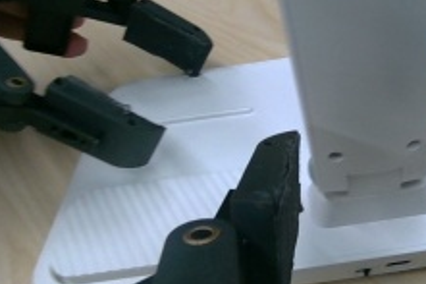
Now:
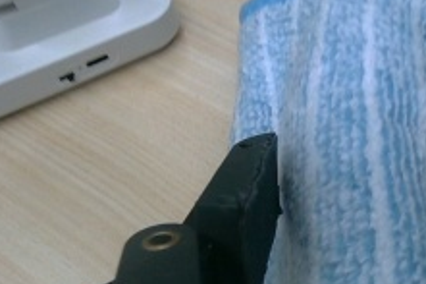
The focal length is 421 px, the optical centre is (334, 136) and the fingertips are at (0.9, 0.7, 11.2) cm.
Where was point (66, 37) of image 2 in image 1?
[379, 224]
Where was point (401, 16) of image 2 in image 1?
out of view
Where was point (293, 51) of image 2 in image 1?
out of view
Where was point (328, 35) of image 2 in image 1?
out of view
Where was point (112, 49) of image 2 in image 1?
[417, 257]
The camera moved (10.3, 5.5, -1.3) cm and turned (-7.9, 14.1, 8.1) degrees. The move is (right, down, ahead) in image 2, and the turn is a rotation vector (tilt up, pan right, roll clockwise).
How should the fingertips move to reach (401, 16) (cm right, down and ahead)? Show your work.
Same point in image 1: out of view, so can't triangulate
Estimated depth: about 12.5 cm
Right of the camera = (x - centre x) * depth / focal length = (401 - 334) * 12.5 / 421 = 2.0 cm
Down from the camera = (y - centre y) * depth / focal length = (16 - 136) * 12.5 / 421 = -3.6 cm
Offset = (right, down, depth) - fingertips = (2.0, -3.6, 12.5) - (0.9, 0.7, 11.2) = (1.1, -4.3, 1.3) cm
Would the fingertips close on that exact spot? no
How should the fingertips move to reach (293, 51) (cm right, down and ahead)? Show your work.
Same point in image 1: out of view, so can't triangulate
Estimated depth: about 13.4 cm
Right of the camera = (x - centre x) * depth / focal length = (293 - 334) * 13.4 / 421 = -1.3 cm
Down from the camera = (y - centre y) * depth / focal length = (51 - 136) * 13.4 / 421 = -2.7 cm
Offset = (right, down, depth) - fingertips = (-1.3, -2.7, 13.4) - (0.9, 0.7, 11.2) = (-2.2, -3.4, 2.2) cm
Would the fingertips close on that exact spot? no
